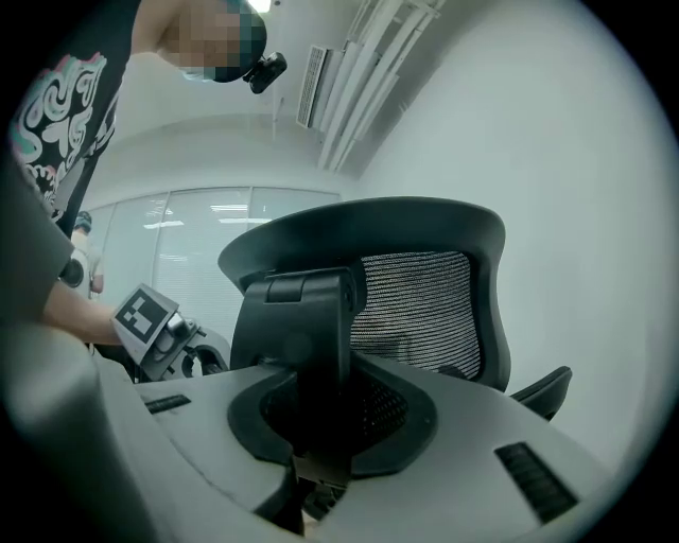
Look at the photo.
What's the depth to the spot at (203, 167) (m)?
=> 1.405 m
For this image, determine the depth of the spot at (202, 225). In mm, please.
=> 1361 mm
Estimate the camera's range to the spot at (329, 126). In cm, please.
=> 136.1 cm
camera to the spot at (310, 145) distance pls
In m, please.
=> 1.909 m
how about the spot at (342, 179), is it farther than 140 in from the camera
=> Nope
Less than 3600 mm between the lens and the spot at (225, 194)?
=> Yep
